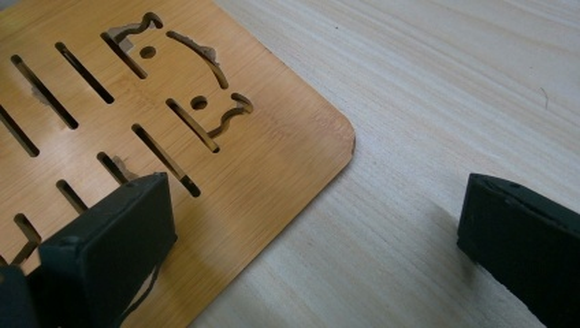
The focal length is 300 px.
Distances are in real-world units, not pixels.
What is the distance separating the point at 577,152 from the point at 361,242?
0.085 meters

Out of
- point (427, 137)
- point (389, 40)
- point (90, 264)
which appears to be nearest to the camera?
point (90, 264)

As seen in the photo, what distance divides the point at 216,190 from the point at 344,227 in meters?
0.044

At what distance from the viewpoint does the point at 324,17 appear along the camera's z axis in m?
0.147

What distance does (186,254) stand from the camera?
9.7 cm

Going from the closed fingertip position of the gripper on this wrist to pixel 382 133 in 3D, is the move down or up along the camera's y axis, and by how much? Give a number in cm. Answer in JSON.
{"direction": "up", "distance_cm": 1.8}

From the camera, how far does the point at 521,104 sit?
4.57 inches

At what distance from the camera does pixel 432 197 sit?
4.06 inches

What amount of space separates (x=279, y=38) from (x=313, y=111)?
0.205 ft

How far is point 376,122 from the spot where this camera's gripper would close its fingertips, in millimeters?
35

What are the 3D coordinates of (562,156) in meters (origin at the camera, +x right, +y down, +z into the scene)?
(0.098, -0.003, 0.105)

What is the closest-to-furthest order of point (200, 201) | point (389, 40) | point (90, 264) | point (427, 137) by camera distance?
point (90, 264)
point (200, 201)
point (427, 137)
point (389, 40)

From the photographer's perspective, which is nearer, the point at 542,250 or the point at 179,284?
the point at 542,250

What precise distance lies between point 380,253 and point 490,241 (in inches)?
1.26

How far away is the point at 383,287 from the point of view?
9.2 centimetres

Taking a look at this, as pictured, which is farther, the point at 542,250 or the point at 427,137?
the point at 427,137

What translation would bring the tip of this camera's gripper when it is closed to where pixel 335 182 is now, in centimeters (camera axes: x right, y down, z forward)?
(0.8, 0.0, -0.4)

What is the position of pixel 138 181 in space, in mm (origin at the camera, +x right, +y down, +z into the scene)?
(-38, 4, 74)

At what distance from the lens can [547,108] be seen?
0.114 metres

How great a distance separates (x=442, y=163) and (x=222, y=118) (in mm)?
80

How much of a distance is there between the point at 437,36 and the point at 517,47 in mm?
34

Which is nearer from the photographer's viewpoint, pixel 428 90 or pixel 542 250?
pixel 542 250

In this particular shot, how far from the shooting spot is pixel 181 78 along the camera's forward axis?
104mm

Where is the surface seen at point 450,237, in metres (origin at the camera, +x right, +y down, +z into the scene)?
(0.053, 0.024, 0.097)

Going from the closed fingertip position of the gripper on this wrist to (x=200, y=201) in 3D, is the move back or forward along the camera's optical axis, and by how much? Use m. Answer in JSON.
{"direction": "back", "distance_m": 0.022}

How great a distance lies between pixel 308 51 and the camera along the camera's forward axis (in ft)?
0.453

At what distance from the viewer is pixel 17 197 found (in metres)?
0.089
